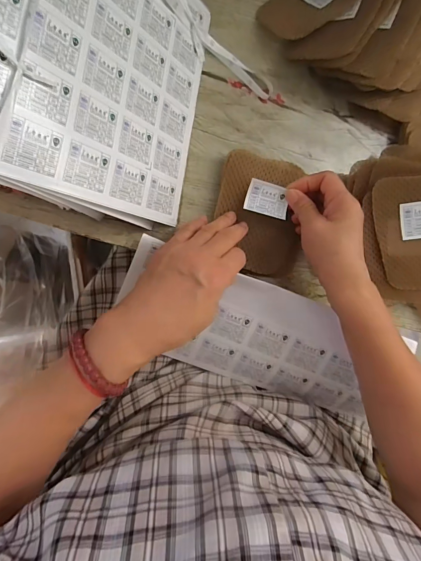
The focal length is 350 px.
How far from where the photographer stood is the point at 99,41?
0.26 meters

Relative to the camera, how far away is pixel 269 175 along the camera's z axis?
0.37 m

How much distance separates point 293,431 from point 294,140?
31.6cm

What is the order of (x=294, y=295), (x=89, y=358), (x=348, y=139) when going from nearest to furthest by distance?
(x=89, y=358), (x=294, y=295), (x=348, y=139)

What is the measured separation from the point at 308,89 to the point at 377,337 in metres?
0.29

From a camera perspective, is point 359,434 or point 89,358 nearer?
point 89,358

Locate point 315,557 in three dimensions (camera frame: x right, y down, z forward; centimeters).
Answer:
(5.7, 14.7, 20.9)

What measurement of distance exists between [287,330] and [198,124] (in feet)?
0.82

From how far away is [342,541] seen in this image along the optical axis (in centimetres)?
22.7

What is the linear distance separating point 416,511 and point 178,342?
0.25m

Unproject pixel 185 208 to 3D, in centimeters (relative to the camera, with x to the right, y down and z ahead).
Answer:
(-2.8, -8.2, 37.9)

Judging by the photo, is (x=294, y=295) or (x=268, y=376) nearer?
(x=294, y=295)

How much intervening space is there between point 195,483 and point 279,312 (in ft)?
0.59

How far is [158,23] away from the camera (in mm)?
310

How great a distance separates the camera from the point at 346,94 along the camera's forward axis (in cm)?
39.8

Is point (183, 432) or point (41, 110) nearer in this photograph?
point (41, 110)

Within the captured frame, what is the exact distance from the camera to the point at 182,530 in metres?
0.22

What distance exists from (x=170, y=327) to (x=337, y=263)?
0.16 metres

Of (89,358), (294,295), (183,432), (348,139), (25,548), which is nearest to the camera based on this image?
(25,548)

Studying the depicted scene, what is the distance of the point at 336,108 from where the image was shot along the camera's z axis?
39.9 centimetres

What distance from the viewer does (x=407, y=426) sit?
336 millimetres

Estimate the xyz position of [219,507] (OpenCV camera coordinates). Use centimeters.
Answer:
(0.5, 13.2, 22.6)

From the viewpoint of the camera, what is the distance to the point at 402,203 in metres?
0.37
